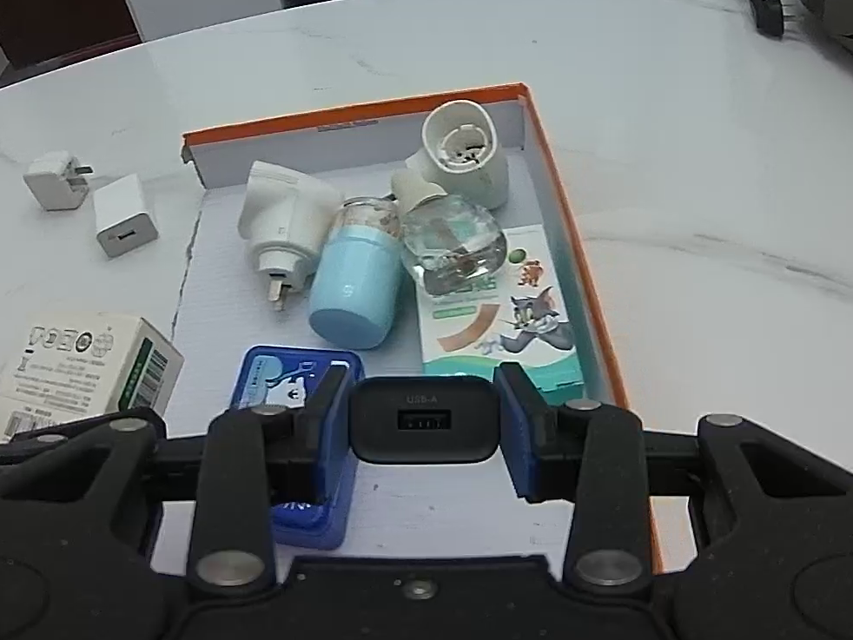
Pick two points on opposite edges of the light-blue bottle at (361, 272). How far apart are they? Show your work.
Real span ≈ 4.4 cm
Endpoints: (319, 260), (402, 284)
Span in pixels = √((402 - 319)² + (284 - 260)²) = 86 px
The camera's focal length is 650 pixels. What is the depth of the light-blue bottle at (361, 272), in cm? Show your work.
Distance = focal length · real span / span in pixels = 650 · 4.4 / 86 = 33.3 cm
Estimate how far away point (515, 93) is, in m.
0.408
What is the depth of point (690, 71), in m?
0.484
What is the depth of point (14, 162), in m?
0.531
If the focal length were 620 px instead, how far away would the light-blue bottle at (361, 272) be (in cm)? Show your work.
Distance = focal length · real span / span in pixels = 620 · 4.4 / 86 = 31.7 cm
